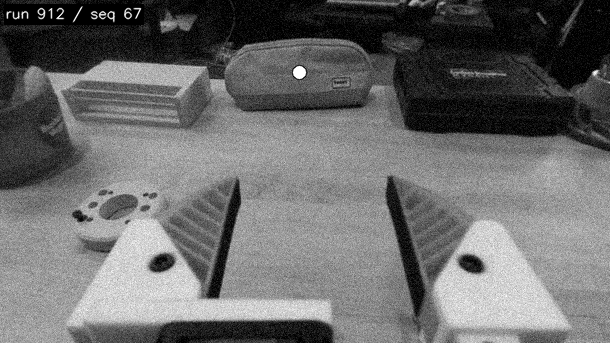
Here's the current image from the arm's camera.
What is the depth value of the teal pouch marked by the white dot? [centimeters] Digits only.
54.5
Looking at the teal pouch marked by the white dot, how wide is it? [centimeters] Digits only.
10.8
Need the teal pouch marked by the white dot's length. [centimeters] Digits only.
23.8
